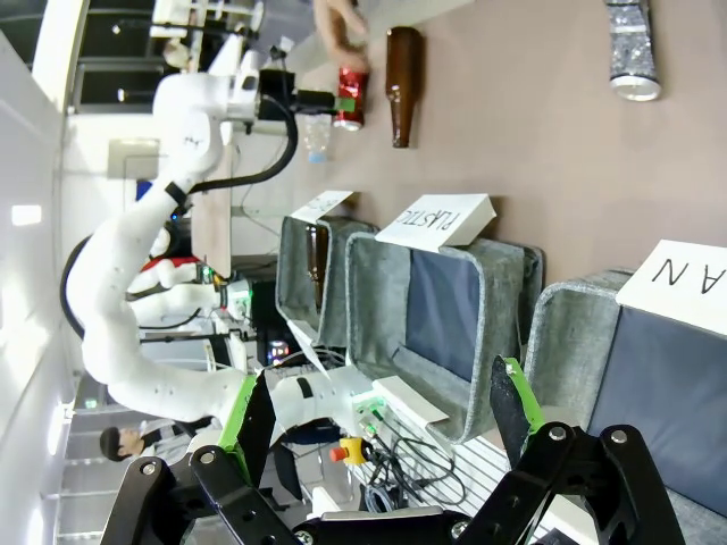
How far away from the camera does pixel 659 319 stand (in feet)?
1.017

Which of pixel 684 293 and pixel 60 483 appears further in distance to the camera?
pixel 60 483

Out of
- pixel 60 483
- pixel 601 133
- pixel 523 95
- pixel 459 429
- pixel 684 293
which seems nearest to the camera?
pixel 684 293

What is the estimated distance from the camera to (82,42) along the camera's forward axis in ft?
13.002

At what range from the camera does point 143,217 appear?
61.9 centimetres

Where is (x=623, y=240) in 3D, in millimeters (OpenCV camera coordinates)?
(252, -39, 347)

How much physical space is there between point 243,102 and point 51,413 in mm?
4195

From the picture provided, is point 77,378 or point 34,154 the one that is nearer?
point 34,154

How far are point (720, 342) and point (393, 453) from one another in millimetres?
796

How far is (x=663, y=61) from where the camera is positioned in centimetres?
27.5

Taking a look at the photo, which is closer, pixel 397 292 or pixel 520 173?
pixel 520 173

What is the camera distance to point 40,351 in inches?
125.29

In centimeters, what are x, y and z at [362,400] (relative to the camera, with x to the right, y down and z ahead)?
(-0.2, 28.0, 94.1)

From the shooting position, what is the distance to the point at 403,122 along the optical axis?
1.948 feet

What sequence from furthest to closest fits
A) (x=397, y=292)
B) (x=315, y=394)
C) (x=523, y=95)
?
(x=315, y=394), (x=397, y=292), (x=523, y=95)

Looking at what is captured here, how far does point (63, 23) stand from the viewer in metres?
3.392

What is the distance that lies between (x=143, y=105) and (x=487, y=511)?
5.957 metres

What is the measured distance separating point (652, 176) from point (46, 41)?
5467 mm

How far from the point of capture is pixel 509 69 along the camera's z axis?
444 millimetres

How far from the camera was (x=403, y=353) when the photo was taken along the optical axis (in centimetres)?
65.4

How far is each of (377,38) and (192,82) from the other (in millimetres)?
346

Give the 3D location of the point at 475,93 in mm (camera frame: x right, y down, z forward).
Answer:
(148, -247, 499)

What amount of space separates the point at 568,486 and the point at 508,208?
0.424 m
